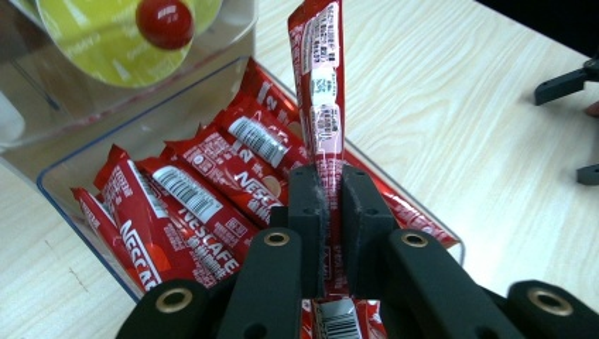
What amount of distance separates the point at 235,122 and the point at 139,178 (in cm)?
5.6

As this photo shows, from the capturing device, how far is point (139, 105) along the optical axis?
0.141m

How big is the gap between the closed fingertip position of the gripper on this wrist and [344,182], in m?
0.022

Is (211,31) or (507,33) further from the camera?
(507,33)

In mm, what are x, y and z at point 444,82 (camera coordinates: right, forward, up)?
(149, 314, 90)

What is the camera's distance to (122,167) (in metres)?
0.140

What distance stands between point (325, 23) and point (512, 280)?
0.216 meters

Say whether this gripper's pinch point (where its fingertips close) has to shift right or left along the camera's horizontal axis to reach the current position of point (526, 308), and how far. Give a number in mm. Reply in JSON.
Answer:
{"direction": "right", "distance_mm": 30}

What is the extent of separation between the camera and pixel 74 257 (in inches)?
7.29

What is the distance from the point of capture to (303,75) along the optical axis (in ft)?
0.341

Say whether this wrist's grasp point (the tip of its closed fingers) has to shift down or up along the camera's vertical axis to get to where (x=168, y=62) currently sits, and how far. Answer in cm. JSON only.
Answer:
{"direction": "up", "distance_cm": 5.2}

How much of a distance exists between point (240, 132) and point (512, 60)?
348mm

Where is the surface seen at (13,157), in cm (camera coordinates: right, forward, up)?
(-10.3, 11.0, 0.4)

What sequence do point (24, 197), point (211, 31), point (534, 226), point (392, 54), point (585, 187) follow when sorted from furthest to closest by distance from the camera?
point (392, 54)
point (585, 187)
point (534, 226)
point (24, 197)
point (211, 31)

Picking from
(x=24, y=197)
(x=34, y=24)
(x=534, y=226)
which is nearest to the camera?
(x=34, y=24)

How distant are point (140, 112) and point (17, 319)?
0.443 feet

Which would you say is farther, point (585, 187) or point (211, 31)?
point (585, 187)

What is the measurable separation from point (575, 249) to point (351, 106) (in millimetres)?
205

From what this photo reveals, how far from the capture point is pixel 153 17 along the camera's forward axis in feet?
0.306

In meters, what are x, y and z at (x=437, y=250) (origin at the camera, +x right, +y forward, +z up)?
(0.030, 0.066, -0.018)

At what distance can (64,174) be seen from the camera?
0.132m

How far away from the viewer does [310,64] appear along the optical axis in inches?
3.96

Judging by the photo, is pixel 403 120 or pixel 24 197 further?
pixel 403 120

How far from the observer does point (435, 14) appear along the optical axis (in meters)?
0.380

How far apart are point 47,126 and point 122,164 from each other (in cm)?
3.2

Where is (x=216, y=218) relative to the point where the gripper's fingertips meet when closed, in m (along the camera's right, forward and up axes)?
(-0.047, 0.026, -0.015)

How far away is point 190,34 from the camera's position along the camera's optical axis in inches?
3.94
